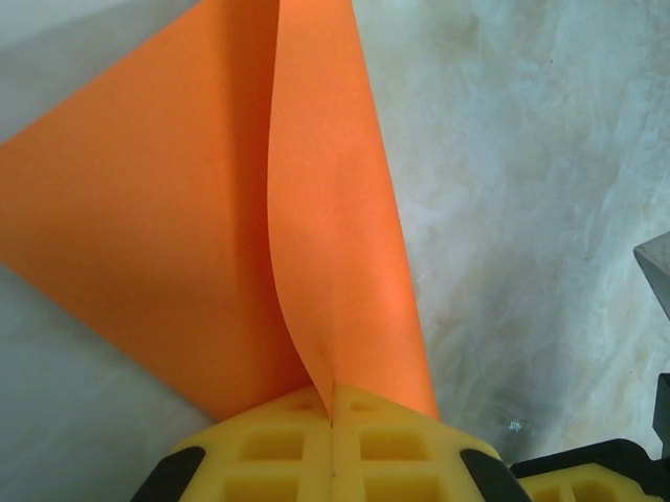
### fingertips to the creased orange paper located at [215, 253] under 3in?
Yes.

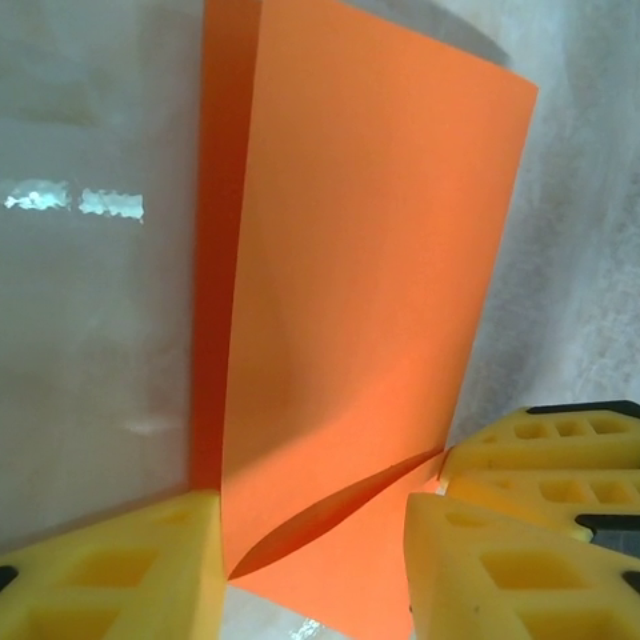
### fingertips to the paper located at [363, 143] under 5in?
Yes.

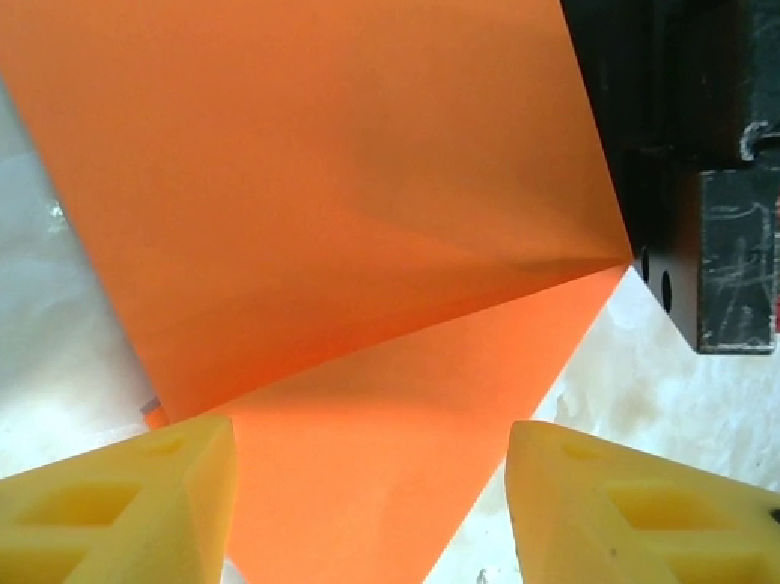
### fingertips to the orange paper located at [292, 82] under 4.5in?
Yes.

